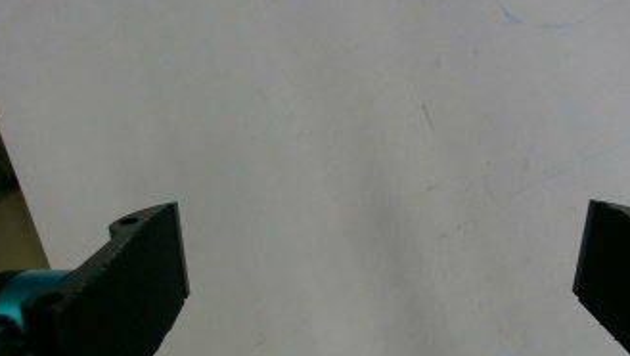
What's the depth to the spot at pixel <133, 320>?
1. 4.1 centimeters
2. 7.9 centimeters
2
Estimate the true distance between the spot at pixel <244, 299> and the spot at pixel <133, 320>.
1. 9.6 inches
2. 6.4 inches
2
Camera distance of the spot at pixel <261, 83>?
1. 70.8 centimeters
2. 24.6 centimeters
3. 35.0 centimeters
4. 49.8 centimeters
2
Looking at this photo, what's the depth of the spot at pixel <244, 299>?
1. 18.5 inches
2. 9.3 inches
2
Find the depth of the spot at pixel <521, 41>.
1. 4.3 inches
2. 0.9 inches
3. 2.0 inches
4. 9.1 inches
4
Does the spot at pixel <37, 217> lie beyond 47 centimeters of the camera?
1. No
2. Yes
1
